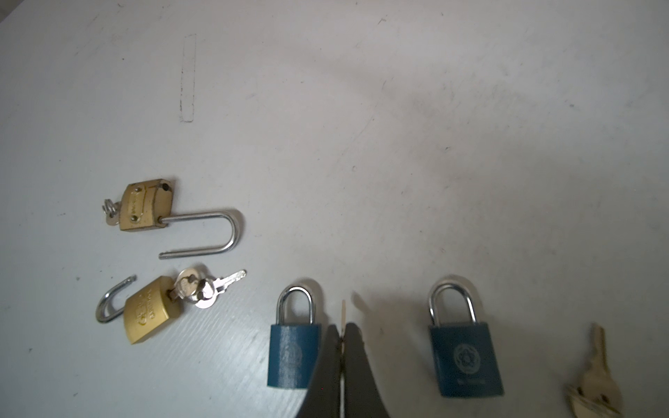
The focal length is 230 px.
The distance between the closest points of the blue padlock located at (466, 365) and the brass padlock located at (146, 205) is 0.118 m.
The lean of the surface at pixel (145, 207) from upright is 83 deg.
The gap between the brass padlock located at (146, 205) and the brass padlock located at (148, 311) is 0.010 m.
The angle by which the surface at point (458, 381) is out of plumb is 87 deg.
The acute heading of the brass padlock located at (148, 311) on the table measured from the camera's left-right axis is 9 deg.
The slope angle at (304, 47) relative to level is 0 deg.
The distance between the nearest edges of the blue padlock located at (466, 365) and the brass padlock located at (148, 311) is 0.099 m.
